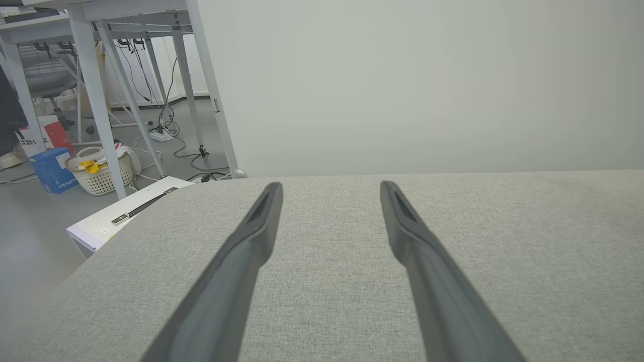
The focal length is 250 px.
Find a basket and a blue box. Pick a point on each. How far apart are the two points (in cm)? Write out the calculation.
Basket: at (97, 184), depth ~ 109.0 cm
Blue box: at (57, 179), depth ~ 115.0 cm
Offset across the image ~ 27.7 cm
Depth offset = 115.0 - 109.0 = 6.0 cm
Total distance = sqrt(offset across the image**2 + depth offset**2) = sqrt(27.7**2 + 6.0**2) = 28.3 cm
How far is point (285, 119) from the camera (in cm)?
57.6
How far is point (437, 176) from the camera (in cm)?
39.2
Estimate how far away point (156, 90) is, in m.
2.424
